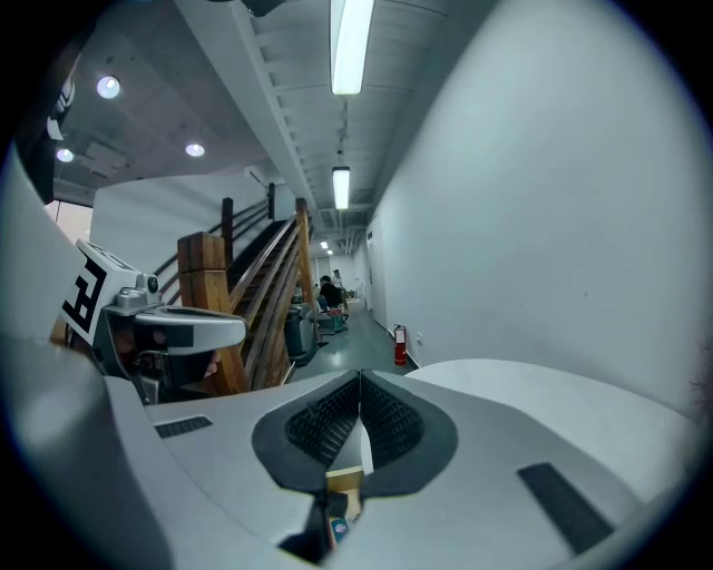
I'd like to know the distance between the spot at pixel (x=254, y=212) and the spot at pixel (x=299, y=174). [cm] No need to be exact. Say it as you would aloud.
Two hundred sixty-eight centimetres
What depth would a depth sensor at the camera report for the spot at pixel (x=484, y=177) in cm? No need to be exact. Say it as you would aloud.
Fifty-nine centimetres
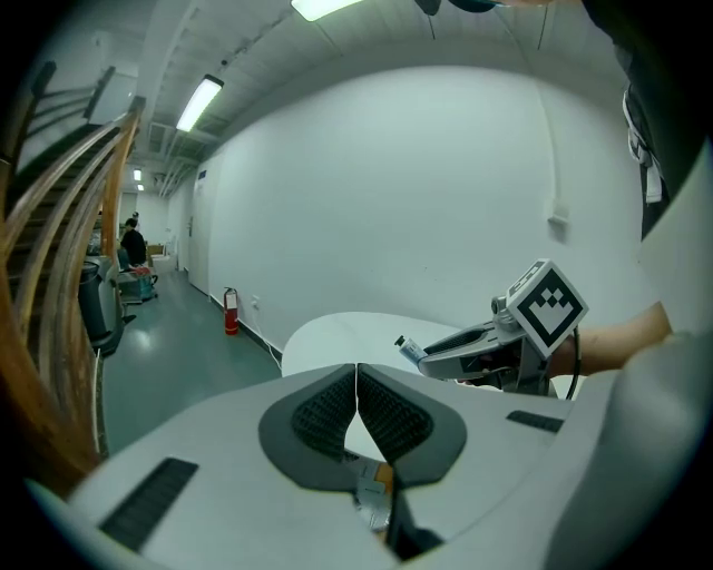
I'd like to know the distance between the spot at pixel (x=265, y=304) and the spot at pixel (x=436, y=264). [cm] No need to be exact. Say it as you would aloud.
One hundred twenty-nine centimetres
What depth would a depth sensor at the camera report for the spot at pixel (x=223, y=385) in cm? No need to be exact. Say it as you would aloud.
Ninety centimetres
